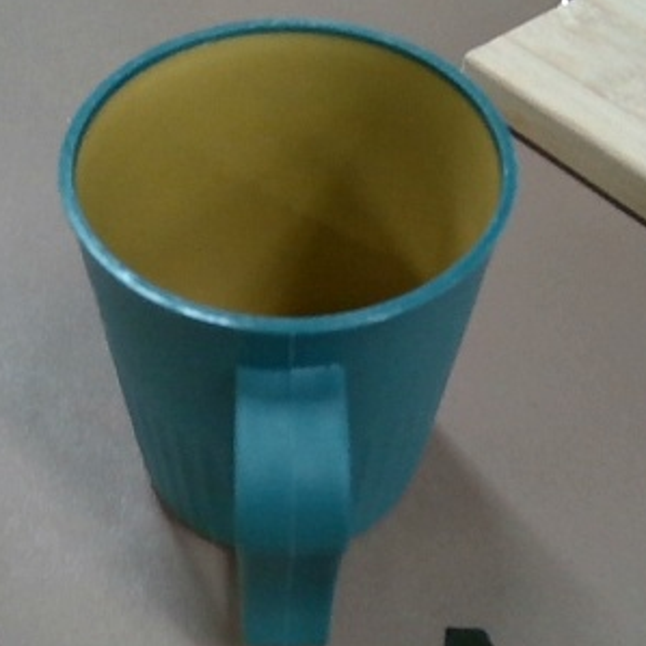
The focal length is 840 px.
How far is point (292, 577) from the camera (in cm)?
14.4
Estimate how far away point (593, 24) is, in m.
0.32
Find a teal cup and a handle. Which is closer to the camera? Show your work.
Teal cup: at (290, 189), depth ~ 21.2 cm
Handle: at (290, 409), depth ~ 13.2 cm
Compare the depths: 13.2 < 21.2
Closer: handle
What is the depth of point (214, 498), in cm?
18.3
